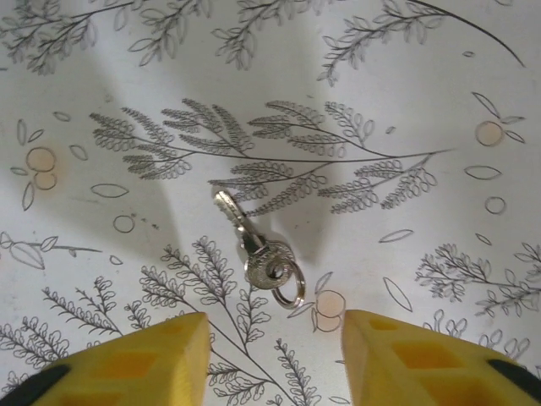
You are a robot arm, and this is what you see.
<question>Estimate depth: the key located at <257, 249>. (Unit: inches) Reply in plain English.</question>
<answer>About 4.0 inches.</answer>
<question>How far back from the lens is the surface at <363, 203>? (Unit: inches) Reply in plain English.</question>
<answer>It's 4.1 inches away.</answer>
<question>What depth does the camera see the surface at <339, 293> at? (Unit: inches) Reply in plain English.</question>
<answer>4.1 inches from the camera.</answer>
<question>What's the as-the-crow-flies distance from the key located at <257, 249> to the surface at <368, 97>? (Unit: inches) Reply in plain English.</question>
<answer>Roughly 2.3 inches.</answer>
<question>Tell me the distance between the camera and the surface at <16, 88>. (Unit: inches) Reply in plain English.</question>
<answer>It's about 3.9 inches away.</answer>
